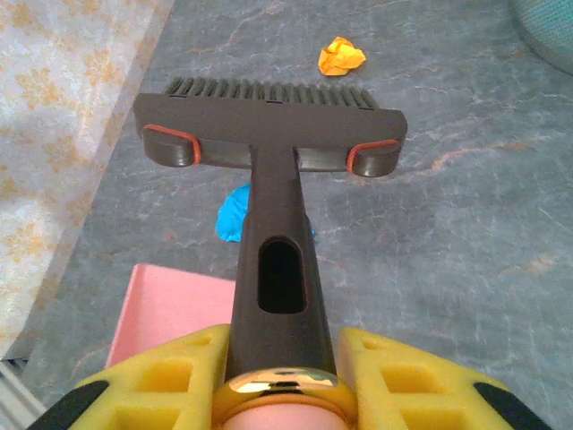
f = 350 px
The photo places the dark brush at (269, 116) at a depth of seventeen centimetres.
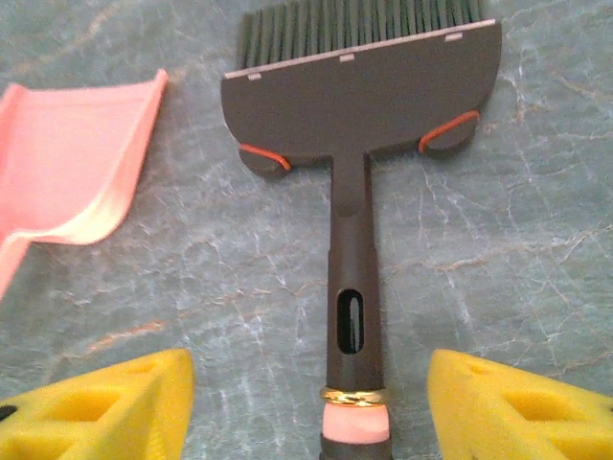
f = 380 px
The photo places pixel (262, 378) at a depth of nineteen centimetres.
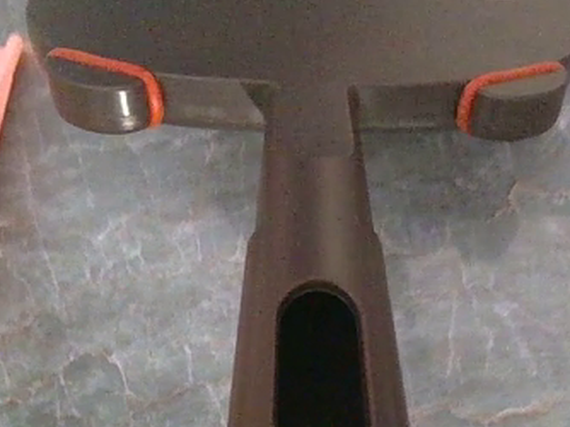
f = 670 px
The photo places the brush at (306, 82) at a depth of fifteen centimetres.
